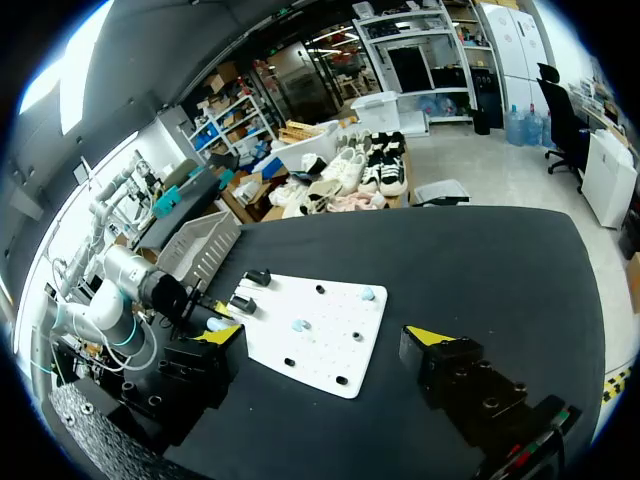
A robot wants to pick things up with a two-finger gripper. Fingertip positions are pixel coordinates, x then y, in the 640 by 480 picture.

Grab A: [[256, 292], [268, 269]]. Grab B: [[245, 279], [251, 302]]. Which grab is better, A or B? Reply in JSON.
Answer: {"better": "A", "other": "slips"}

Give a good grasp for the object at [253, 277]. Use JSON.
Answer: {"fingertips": [[258, 269], [265, 292]]}

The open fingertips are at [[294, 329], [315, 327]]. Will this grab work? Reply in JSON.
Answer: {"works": true}

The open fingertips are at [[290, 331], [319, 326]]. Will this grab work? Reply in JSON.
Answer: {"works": true}

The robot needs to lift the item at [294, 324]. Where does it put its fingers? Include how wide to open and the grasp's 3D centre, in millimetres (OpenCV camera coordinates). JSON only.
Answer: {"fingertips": [[294, 315], [317, 345]], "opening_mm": 65, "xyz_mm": [-27, 110, 281]}

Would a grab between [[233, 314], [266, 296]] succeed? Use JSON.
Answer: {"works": false, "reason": "slips"}

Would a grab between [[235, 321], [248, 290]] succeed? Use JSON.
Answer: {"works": false, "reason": "blocked"}

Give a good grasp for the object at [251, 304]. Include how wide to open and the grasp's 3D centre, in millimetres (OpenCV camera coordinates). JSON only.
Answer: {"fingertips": [[245, 320], [248, 295]], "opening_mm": 54, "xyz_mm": [-141, 102, 356]}

